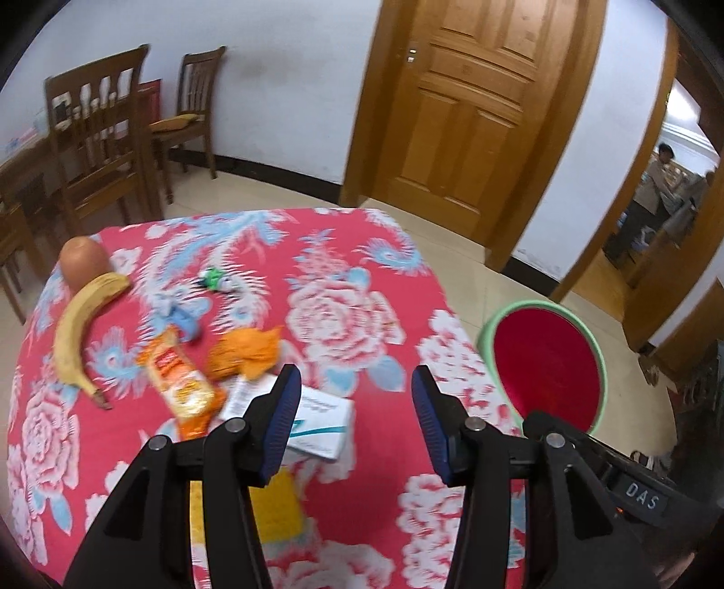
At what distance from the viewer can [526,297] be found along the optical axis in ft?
4.271

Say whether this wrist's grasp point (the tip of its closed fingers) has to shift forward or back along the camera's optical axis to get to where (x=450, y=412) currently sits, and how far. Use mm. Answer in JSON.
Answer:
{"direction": "back", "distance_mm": 45}

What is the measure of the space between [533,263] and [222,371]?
1524mm

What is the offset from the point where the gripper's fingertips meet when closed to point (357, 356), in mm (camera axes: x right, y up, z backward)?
(-2, -17, -123)

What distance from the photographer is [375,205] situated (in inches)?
62.81

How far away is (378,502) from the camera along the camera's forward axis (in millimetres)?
166

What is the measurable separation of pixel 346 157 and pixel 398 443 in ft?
4.675

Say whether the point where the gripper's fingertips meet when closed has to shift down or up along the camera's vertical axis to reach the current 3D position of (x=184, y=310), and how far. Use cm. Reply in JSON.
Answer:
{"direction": "up", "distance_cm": 2.6}

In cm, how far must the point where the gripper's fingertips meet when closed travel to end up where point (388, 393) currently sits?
11.5

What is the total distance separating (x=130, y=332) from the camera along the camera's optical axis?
0.209 meters

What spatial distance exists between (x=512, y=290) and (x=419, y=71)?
4.120 ft

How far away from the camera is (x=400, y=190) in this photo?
5.049 feet

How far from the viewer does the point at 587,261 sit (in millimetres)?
1098

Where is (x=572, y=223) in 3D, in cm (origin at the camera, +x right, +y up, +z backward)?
(104.8, 37.9, -104.1)

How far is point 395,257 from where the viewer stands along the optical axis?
0.369 meters

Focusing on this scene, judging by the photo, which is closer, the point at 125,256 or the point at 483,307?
the point at 125,256

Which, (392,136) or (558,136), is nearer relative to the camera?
(558,136)

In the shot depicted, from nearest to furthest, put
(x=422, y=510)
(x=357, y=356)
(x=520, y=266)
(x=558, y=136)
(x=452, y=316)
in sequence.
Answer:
(x=422, y=510)
(x=357, y=356)
(x=452, y=316)
(x=558, y=136)
(x=520, y=266)

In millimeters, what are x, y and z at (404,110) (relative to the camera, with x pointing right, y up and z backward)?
(235, 1013, -1222)

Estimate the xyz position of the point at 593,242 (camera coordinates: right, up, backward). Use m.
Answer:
(1.189, 0.297, -1.022)

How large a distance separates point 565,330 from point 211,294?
1.701 feet

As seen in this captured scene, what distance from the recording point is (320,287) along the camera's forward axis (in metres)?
0.305

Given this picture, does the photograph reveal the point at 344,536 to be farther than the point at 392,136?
No

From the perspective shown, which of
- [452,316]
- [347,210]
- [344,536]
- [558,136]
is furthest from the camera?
[558,136]

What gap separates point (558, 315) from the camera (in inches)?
14.72

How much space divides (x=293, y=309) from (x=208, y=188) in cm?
166.3

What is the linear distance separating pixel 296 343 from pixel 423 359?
0.403 ft
